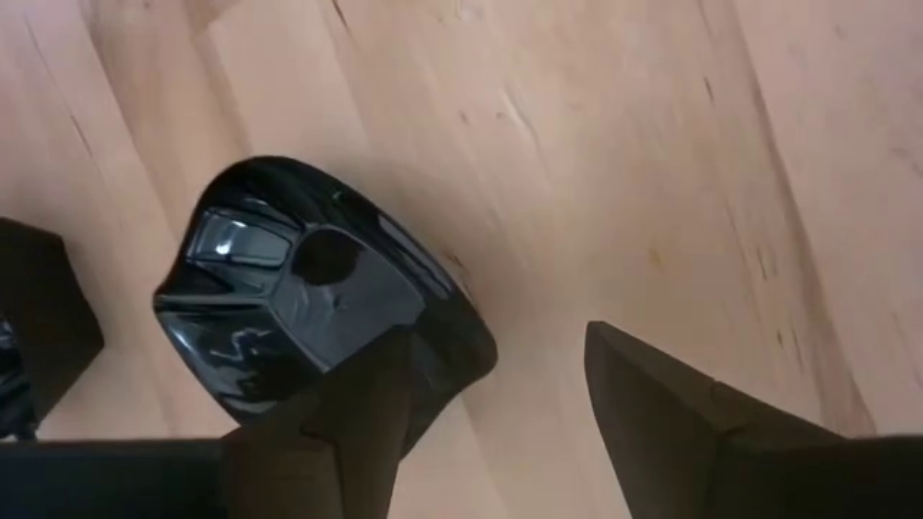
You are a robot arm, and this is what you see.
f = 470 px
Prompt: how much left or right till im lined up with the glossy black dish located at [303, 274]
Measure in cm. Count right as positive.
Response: -4.8

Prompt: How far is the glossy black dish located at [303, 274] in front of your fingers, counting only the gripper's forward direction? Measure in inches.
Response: 0.3

